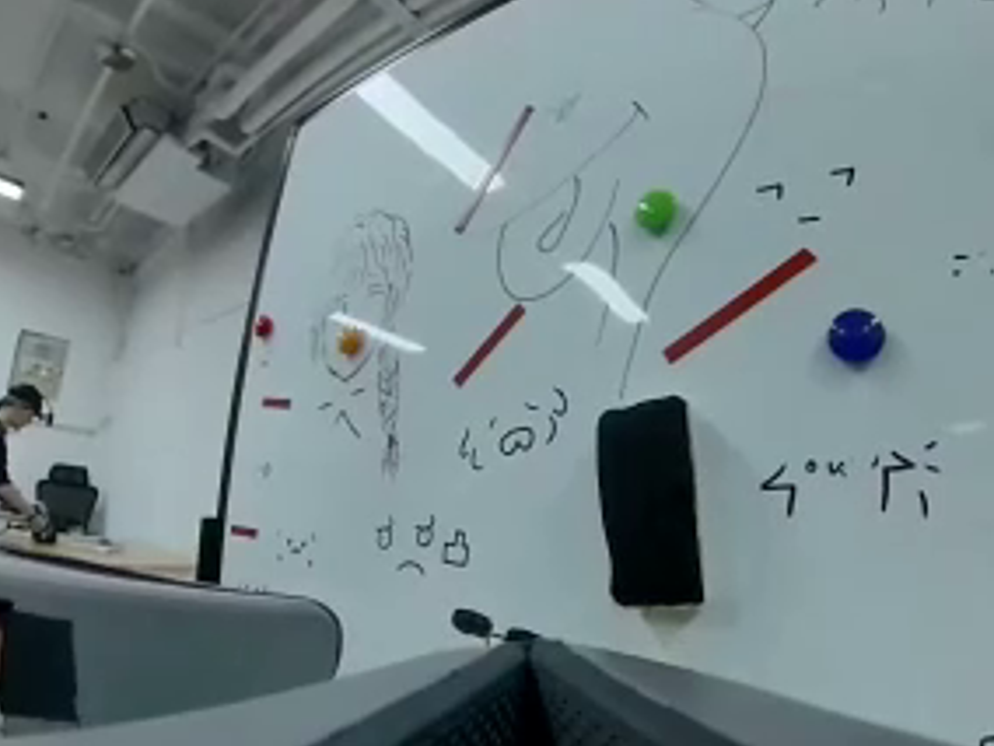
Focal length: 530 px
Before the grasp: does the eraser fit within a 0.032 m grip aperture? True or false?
false

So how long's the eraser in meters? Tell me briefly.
In the real world, the longest dimension of the eraser is about 0.113 m.

